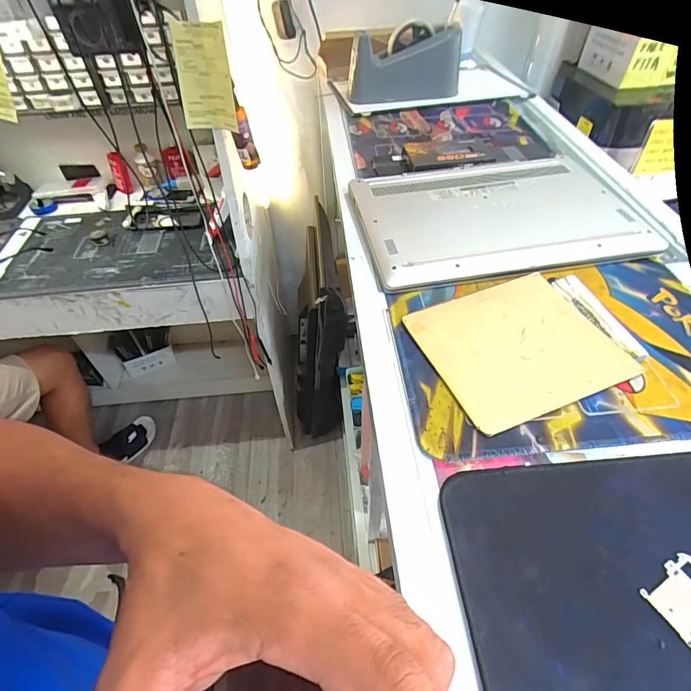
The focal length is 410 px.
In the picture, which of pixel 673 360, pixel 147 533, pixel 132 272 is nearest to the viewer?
pixel 147 533

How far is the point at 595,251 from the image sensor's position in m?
0.436

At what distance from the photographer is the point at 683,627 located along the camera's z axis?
227 millimetres

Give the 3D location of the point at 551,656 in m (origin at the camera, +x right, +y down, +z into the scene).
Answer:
(0.111, 0.168, 0.221)

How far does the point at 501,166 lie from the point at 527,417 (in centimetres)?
38.6

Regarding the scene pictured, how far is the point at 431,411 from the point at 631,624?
0.168 m

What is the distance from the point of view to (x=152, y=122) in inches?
42.08

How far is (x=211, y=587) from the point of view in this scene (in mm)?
151

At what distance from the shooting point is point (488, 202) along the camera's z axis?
1.620ft

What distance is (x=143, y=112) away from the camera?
1060 millimetres

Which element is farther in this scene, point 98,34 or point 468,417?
point 98,34

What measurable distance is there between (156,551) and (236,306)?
0.797 m

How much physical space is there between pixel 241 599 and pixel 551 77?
4.025ft

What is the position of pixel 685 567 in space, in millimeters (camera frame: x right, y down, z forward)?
(205, 134, 247)

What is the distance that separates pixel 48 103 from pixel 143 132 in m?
0.210

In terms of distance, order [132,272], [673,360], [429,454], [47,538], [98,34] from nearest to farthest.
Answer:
1. [47,538]
2. [429,454]
3. [673,360]
4. [98,34]
5. [132,272]

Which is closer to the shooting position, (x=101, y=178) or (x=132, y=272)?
(x=132, y=272)

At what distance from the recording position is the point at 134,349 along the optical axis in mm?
1483

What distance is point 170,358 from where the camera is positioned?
1.525 m

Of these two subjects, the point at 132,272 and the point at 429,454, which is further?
the point at 132,272

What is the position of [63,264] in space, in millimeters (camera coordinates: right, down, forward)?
(-646, -187, 937)

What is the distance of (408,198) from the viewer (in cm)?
50.8

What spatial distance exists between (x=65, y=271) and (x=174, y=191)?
0.389m
